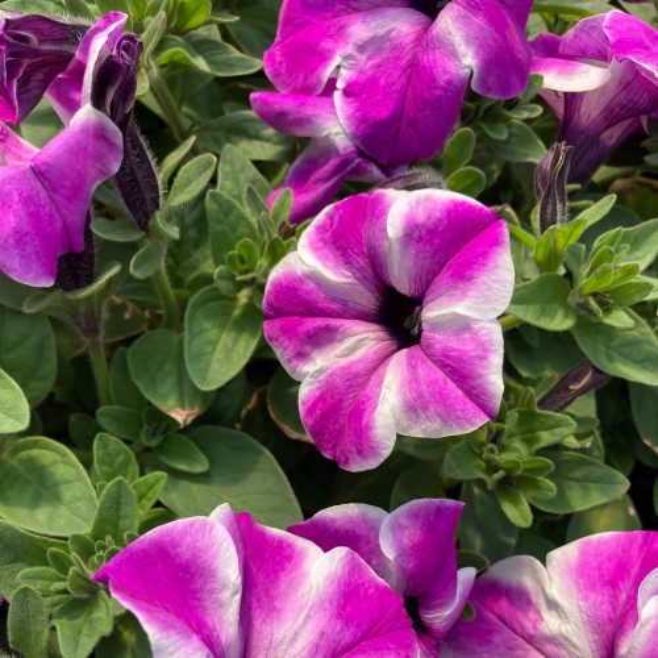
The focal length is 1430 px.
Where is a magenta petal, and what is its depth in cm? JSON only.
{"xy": [84, 66], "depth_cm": 32.2}
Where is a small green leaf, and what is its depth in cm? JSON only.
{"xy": [219, 337], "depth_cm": 35.9}
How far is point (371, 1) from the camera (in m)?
0.367
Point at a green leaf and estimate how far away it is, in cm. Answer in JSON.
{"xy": [233, 480], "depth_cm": 36.3}
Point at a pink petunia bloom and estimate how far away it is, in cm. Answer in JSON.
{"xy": [392, 321], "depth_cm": 33.8}
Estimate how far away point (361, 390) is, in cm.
32.4
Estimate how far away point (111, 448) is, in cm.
34.0
